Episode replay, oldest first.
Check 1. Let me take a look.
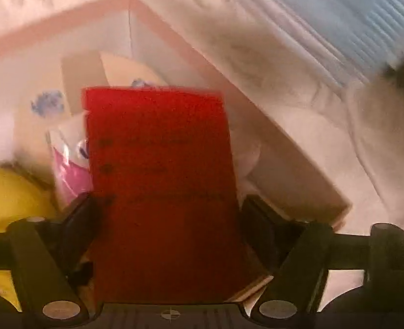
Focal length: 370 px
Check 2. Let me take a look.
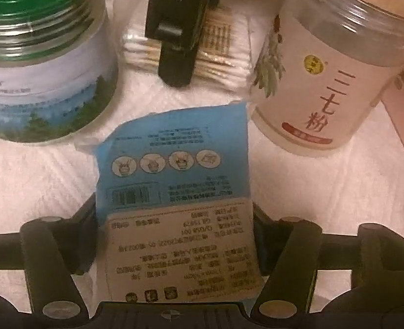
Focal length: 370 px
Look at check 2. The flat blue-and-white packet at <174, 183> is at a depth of 0.12 m.
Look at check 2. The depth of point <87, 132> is 0.18 m.
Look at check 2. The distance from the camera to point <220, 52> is 0.19 m.
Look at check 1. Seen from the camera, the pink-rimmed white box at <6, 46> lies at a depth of 0.18 m.
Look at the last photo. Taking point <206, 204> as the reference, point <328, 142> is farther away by 0.07 m.
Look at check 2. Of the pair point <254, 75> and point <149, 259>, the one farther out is point <254, 75>.
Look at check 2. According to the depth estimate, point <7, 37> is 0.11 m from the camera.
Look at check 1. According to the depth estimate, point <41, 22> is 0.18 m from the camera.
